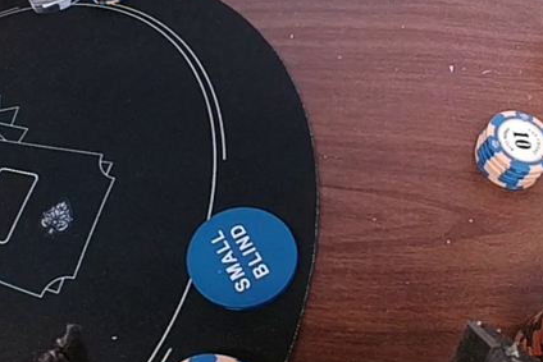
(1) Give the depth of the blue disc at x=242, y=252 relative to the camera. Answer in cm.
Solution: Around 18.4 centimeters
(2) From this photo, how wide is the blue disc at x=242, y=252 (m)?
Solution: Around 0.049 meters
